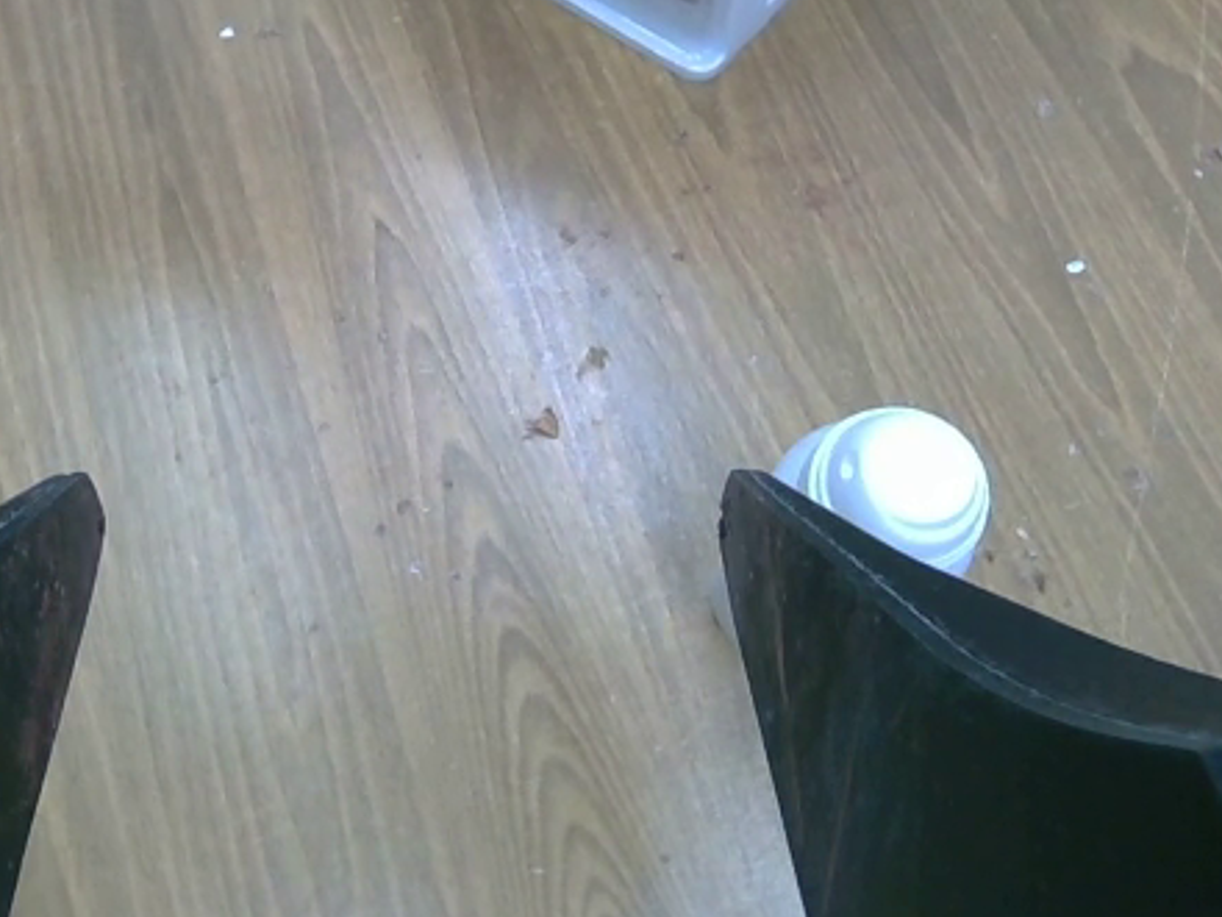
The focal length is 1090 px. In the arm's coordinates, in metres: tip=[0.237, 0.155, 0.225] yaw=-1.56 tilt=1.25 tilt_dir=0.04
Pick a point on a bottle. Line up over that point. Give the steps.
Bottle: pixel (895, 473)
Where the gripper would land: (503, 667)
Gap right in the image ~ 0.082 m
Gap up in the image ~ 0.016 m
Image right, in the arm's axes = (cos(yaw), sin(yaw)) = (cos(-1.56), sin(-1.56)) = (0.011, -1.000)
Image up, in the arm's axes = (-sin(yaw), cos(yaw)) = (1.000, 0.011)
Move = gap right * image right + gap up * image up = 0.082 * (0.011, -1.000) + 0.016 * (1.000, 0.011) = (0.017, -0.082) m
New position = tip + move = (0.237, 0.155) + (0.017, -0.082) = (0.254, 0.073) m
Distance to move = sqrt(0.017**2 + (-0.082)**2) = 0.084 m
Lined up already (within 0.02 m)? 0.084 >= 0.02, so no
